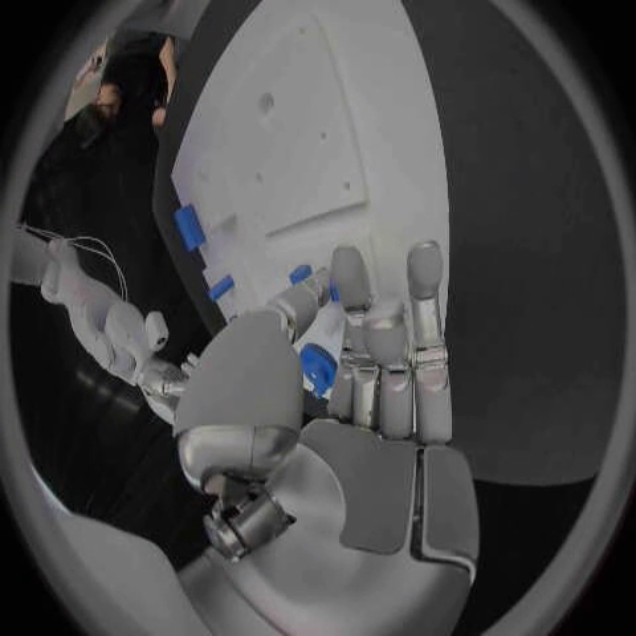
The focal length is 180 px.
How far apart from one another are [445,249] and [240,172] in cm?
18.2

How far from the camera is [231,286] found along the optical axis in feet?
0.79

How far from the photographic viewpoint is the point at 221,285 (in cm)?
22.7

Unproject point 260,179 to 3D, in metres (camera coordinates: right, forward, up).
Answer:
(-0.051, 0.133, 0.096)

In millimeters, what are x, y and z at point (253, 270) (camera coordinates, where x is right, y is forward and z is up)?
(-84, 217, 49)

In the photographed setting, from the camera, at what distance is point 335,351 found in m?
0.21

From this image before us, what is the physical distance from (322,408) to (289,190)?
1.045 feet

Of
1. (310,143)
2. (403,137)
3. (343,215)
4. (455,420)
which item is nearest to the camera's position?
(403,137)

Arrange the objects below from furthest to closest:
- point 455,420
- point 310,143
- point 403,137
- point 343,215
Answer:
point 455,420, point 343,215, point 310,143, point 403,137

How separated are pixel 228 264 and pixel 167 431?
121.6 cm

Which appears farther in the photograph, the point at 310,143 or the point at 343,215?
the point at 343,215

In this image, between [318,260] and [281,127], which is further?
[318,260]

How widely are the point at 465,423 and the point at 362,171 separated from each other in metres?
0.24

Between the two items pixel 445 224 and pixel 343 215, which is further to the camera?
pixel 343 215

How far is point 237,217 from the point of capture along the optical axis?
18.4 cm

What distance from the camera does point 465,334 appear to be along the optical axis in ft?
0.38

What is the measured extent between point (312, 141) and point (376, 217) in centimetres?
6.0

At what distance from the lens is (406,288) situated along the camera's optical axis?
125 mm

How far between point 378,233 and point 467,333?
94 mm

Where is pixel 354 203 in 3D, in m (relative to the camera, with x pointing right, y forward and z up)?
(0.022, 0.105, 0.059)

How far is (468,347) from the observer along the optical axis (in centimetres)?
11.9

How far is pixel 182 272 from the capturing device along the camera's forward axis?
1.598 feet

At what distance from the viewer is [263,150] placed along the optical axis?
0.12 metres
